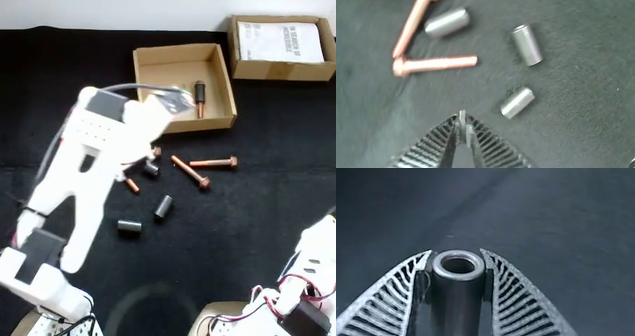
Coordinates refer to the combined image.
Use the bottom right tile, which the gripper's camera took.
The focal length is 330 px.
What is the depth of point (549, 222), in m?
0.29
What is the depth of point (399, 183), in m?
0.37
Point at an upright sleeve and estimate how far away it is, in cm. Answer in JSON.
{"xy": [456, 308], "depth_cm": 12.1}
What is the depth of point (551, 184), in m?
0.32
